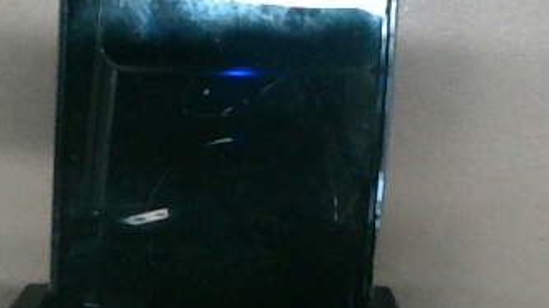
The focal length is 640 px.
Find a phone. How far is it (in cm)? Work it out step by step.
Position in the image: (223, 77)
Endpoints: (55, 206), (379, 217)
Size in pixels = √((379 - 55)² + (217 - 206)²) = 324 px
True size ≈ 7.0 cm
Distance from the camera = focal length × true size / size in pixels = 640 × 7.0 / 324 = 13.8 cm
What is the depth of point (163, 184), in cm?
13.5
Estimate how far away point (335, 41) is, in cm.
13.2
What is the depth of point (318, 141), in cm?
13.3
